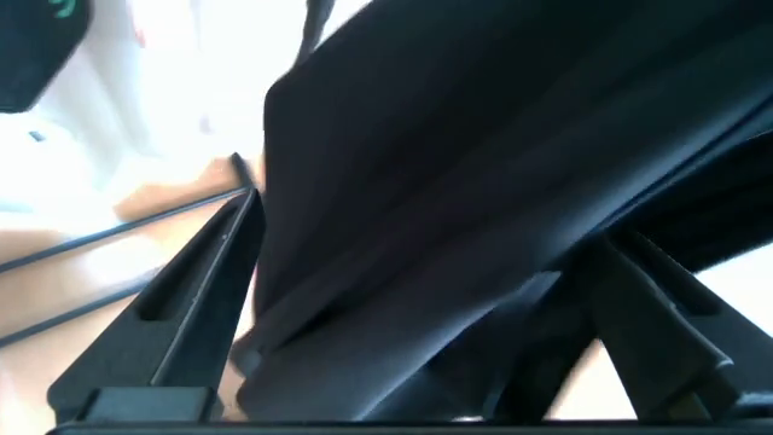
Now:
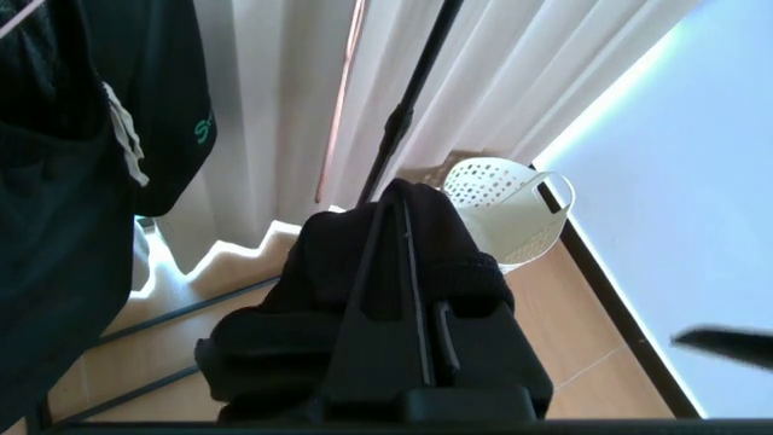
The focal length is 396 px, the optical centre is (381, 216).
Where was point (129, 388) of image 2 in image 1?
[39, 319]
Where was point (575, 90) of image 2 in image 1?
out of view
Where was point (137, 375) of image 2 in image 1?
[47, 305]
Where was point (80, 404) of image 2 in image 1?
out of view
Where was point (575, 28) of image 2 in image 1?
out of view
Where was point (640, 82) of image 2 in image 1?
out of view
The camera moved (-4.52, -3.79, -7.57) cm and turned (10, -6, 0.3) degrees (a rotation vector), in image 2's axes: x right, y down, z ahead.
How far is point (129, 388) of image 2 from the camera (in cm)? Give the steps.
In image 1: (39, 319)
Lens distortion: small
Corrected for the turn = (39, 319) rotated by (-10, 6, -0.3) degrees = (89, 387)
Shift in x = 89 − 129 = -40 px
Pixels from centre = 89 − 381 = -292 px
Depth = (focal length × move right − pixels from centre × move ahead) ÷ shift = (396 × (-4.52) − (-292) × (-7.57)) ÷ (-40) = (-1789.92 − 2210.44) ÷ (-40) = -4000.36 ÷ (-40) = 100.0 cm
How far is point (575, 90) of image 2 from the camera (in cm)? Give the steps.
In image 1: out of view, so can't triangulate
Depth by eye ≈ 109.4 cm
